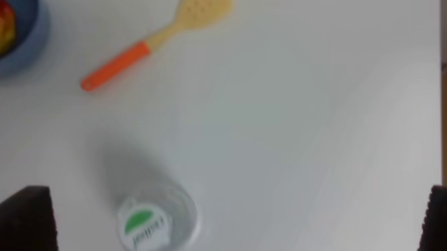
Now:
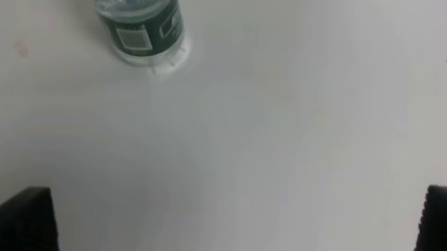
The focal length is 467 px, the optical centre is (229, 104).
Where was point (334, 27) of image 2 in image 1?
[321, 216]
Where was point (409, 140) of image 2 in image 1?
out of view
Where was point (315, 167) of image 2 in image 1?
out of view
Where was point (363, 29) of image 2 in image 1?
[345, 220]
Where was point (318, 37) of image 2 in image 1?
[306, 225]
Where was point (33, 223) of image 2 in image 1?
on the gripper
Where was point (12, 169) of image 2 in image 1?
out of view
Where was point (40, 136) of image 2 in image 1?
out of view
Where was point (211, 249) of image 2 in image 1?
out of view
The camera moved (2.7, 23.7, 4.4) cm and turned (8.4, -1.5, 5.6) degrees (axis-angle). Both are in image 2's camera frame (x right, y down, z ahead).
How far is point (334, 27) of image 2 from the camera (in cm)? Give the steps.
Match in image 1: (321, 216)
Lens distortion: small
With the camera's turn undone = (321, 216) rotated by (-8.4, 1.5, -5.6) degrees = (353, 282)
Shift in y = 282 - 27 = 255 px
Pixels from centre = 282 - 104 = 178 px
Depth = (focal length × move down - pixels from centre × move ahead) / shift = (467 × 23.7 - 178 × 4.4) / 255 = (11067.9 - 783.2) / 255 = 10284.7 / 255 = 40.3 cm
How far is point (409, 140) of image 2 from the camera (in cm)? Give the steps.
Match in image 1: out of view, so can't triangulate
Depth by eye ≈ 37.0 cm
